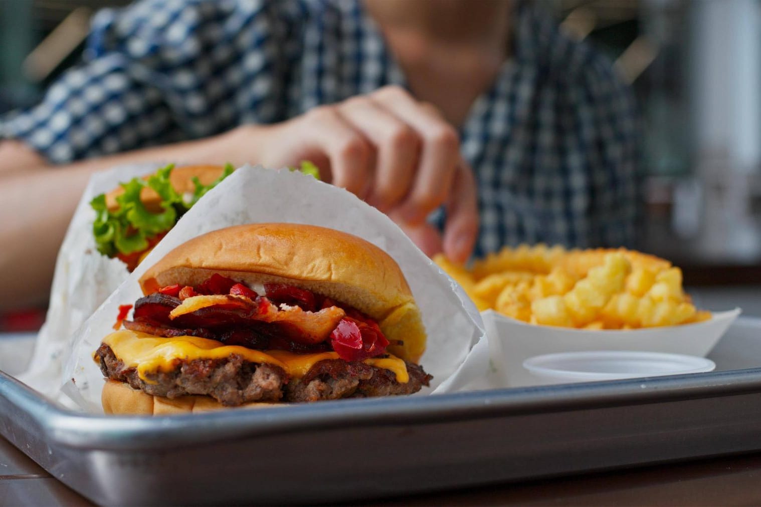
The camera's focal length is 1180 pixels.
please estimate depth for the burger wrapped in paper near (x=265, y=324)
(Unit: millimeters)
387mm, roughly.
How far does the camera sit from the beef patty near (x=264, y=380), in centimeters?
Approximately 36.1cm.
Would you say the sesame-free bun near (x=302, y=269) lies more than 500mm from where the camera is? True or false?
False
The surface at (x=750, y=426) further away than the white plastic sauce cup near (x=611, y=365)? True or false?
False
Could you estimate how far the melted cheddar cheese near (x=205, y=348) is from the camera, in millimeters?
Close to 366mm.
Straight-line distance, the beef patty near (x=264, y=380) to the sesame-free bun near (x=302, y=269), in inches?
They're about 1.6in apart.
